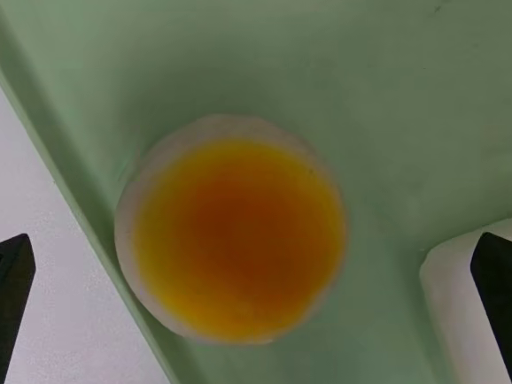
### Compute the depth of the orange-topped bun in camera coordinates. I need it in centimetres.
Roughly 14.9 centimetres

### Width across the orange-topped bun, please. I need it in centimetres.
Roughly 6.1 centimetres

